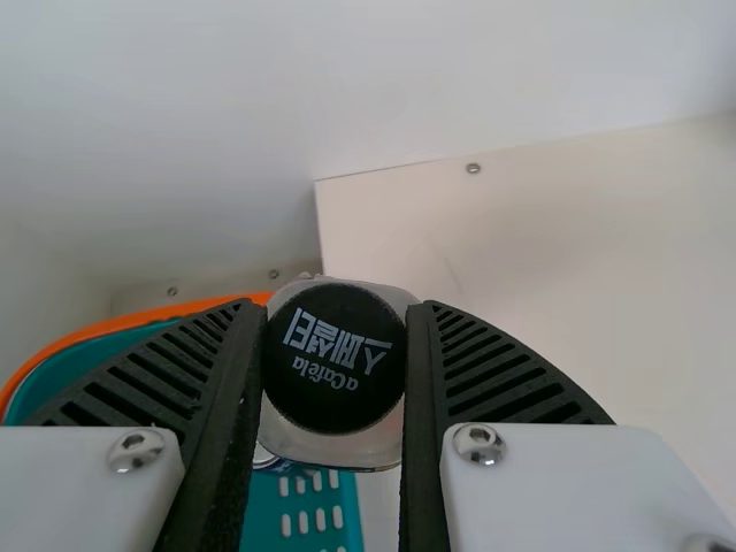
[request] What is the Euclidean distance between the point at column 324, row 214 and the point at column 420, row 434 (mm)? Tell me briefly.
[reply] Just about 401 millimetres.
[request] Tell me how far into the scene the point at column 599, row 213 sits, measured from the camera. In mm, please. Tell me briefly.
[reply] That's 439 millimetres.
[request] What's the range from the camera to the point at column 186, row 389 (mm)? Tell me briefly.
[reply] Close to 88 millimetres.
[request] Out of the point at column 489, row 175 and the point at column 420, row 434, which is closer in? Tell me briefly.
[reply] The point at column 420, row 434 is closest.
